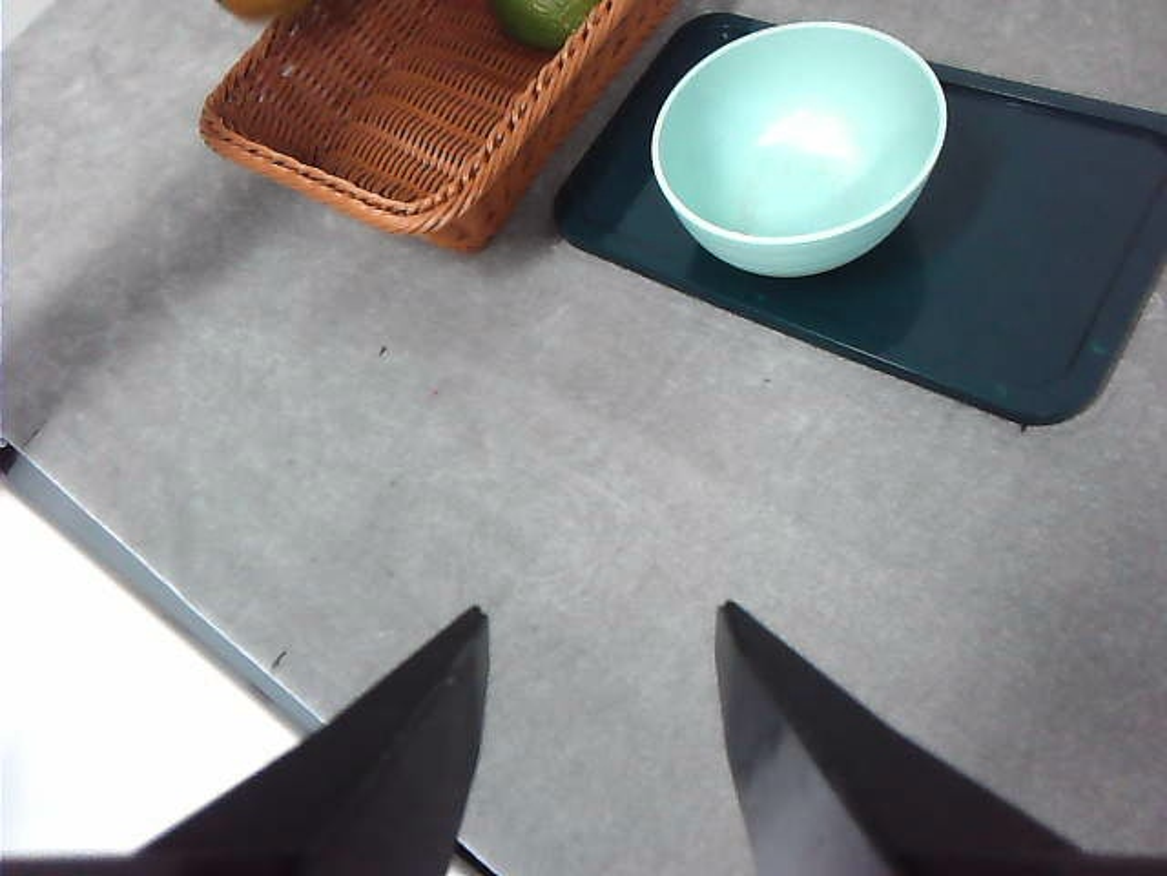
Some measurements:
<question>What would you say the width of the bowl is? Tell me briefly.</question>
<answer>12.0 cm, roughly.</answer>
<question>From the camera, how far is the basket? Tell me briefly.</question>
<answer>Roughly 48.6 cm from the viewpoint.</answer>
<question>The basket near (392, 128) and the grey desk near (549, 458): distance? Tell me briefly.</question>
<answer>I'd say 24.2 cm.</answer>
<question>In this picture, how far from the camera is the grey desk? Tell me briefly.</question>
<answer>Depth: 37.6 cm.</answer>
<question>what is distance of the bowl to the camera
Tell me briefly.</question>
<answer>Close to 40.1 cm.</answer>
